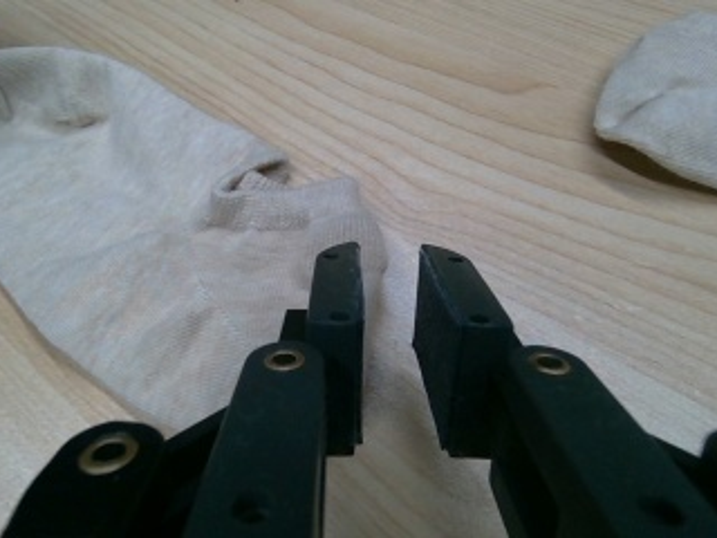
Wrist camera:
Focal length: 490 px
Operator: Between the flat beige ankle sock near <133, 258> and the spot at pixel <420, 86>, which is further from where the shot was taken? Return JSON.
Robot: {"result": "spot at pixel <420, 86>"}
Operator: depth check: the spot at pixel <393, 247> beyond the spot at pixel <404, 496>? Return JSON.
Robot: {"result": true}
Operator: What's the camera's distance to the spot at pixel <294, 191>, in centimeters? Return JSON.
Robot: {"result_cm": 13.5}
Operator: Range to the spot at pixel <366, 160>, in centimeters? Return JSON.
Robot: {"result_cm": 15.9}
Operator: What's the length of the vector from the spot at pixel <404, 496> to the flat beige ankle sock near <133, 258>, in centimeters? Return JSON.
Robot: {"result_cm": 9.4}
